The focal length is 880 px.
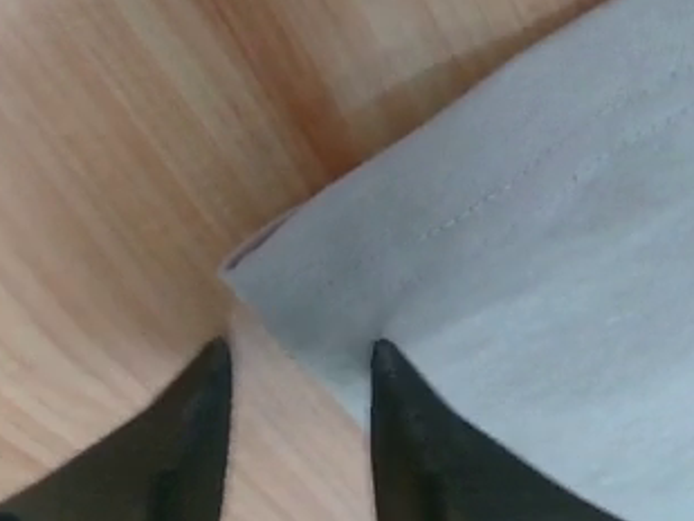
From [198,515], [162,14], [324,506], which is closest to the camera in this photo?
[198,515]

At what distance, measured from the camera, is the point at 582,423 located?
17.0cm

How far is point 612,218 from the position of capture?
145 mm

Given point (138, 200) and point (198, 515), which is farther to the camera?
point (138, 200)

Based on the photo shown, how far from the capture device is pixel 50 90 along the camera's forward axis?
122 mm

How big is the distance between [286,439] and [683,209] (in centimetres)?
8.0

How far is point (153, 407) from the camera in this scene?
0.112m

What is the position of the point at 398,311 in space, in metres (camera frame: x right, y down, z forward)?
(0.008, 0.008, 0.147)

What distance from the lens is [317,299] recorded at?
0.472ft

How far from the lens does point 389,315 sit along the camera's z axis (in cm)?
14.8

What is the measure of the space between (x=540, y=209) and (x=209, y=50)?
0.190ft

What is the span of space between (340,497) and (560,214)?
0.233ft

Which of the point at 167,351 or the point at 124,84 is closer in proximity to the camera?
the point at 124,84

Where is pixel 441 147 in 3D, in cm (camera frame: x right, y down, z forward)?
(1.4, -1.7, 13.6)

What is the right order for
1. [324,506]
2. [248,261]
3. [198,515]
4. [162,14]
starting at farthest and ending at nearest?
[324,506] → [248,261] → [162,14] → [198,515]

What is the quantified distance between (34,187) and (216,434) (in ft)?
0.153

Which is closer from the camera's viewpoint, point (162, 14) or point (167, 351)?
point (162, 14)

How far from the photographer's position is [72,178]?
13.0cm

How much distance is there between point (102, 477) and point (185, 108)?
0.059 metres

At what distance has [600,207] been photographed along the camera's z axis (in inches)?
5.66

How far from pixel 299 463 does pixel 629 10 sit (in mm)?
98

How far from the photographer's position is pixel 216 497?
0.116 meters

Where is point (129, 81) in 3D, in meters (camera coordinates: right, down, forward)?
(-0.031, -0.026, 0.124)
